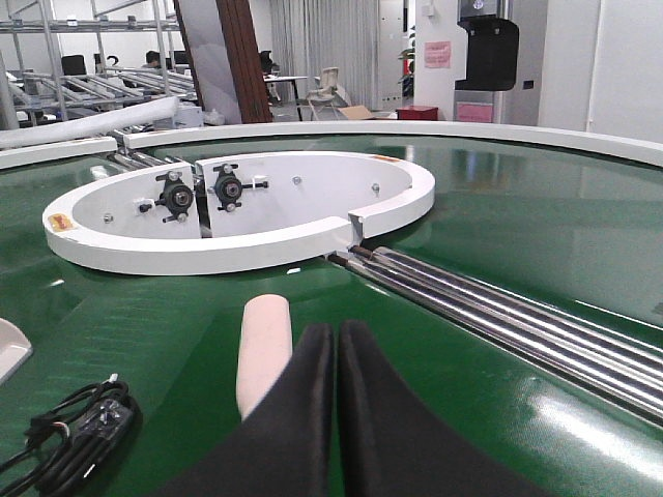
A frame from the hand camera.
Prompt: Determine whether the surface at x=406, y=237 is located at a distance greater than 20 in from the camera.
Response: yes

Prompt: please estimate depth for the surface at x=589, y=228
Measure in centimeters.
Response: It's 73.3 cm away.

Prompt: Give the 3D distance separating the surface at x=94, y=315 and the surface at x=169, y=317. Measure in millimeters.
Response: About 82 mm, straight-line.

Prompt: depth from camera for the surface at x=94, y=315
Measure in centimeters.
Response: About 54.1 cm.

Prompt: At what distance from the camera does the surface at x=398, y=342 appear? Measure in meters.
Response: Its depth is about 0.465 m.

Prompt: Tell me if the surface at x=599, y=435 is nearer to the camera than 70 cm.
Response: yes

